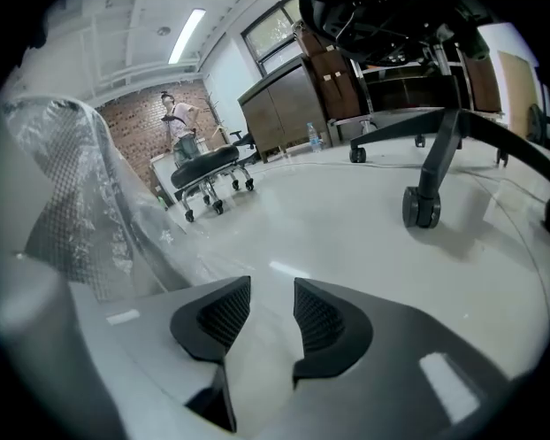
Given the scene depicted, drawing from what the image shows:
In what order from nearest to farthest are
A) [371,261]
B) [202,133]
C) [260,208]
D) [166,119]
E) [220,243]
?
[371,261]
[220,243]
[260,208]
[166,119]
[202,133]

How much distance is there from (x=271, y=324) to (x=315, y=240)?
5.62 inches

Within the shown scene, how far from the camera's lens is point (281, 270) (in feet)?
0.642

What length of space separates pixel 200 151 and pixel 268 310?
2408mm

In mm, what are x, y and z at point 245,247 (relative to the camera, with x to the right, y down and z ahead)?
(-62, 58, 275)

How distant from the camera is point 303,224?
0.883 feet

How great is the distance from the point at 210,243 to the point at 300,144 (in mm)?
1889

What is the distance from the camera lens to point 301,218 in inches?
11.37

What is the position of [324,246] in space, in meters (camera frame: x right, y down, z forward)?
(0.078, 0.042, 0.203)

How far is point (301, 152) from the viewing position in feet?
3.783

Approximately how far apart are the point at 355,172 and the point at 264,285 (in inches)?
16.91

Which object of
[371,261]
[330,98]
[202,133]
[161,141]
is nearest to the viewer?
[371,261]

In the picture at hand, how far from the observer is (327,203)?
11.79 inches

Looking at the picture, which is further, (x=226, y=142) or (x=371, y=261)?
(x=226, y=142)

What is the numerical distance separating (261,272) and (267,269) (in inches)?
0.44

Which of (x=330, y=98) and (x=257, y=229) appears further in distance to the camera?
(x=330, y=98)

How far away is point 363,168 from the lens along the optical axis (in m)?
0.390

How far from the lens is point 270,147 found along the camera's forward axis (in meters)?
1.253

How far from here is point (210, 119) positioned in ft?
7.638

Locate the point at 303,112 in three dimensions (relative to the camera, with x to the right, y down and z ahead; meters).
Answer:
(0.227, -0.834, 0.858)

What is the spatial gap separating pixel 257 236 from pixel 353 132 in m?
1.433

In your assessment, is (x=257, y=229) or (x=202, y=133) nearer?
(x=257, y=229)

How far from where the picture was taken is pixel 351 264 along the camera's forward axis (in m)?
0.159
